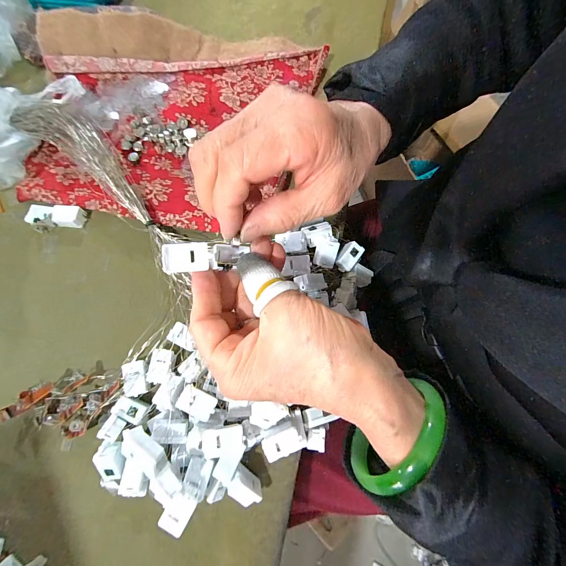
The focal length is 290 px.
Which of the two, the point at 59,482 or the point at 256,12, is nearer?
the point at 59,482

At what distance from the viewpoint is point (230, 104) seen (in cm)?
31.0

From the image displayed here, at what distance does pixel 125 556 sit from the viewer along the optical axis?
22.3 cm

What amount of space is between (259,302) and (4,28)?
408 mm

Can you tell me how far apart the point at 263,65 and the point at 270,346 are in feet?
1.025

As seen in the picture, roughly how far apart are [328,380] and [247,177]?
0.350 feet

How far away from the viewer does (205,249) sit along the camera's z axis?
0.184 meters

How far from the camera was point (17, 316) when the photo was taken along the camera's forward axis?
0.880ft

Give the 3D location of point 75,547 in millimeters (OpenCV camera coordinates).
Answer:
(-158, 201, 224)

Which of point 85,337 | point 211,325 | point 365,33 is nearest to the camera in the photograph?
point 211,325

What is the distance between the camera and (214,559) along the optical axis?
8.58 inches

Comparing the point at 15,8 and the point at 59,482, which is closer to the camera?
the point at 59,482

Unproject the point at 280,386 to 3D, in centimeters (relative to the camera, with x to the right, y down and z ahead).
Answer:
(-0.2, 5.4, 15.2)

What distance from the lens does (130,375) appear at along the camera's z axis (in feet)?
0.794

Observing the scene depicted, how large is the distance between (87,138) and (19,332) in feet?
0.608

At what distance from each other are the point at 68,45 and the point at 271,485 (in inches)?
18.07

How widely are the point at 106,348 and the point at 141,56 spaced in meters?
0.300

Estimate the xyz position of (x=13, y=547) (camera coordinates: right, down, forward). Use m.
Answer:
(-0.203, 0.199, 0.221)

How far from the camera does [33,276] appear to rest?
0.910 ft

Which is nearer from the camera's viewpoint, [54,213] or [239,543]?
[239,543]

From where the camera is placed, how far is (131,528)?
22.7cm

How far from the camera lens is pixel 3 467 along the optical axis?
23.8cm

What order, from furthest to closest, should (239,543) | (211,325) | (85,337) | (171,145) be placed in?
1. (171,145)
2. (85,337)
3. (239,543)
4. (211,325)
